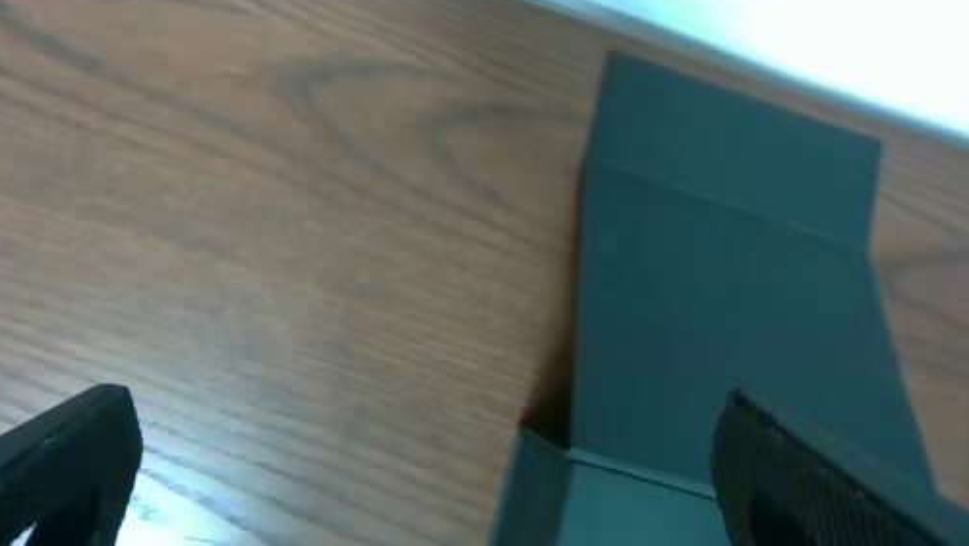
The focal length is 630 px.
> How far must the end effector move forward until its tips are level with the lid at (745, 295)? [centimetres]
23.1cm
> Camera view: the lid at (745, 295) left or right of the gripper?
Right
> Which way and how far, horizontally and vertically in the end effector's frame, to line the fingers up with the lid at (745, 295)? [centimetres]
Right: 18.8cm and down: 13.8cm
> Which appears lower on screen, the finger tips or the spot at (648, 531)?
The spot at (648, 531)
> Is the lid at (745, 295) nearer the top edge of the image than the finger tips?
Yes
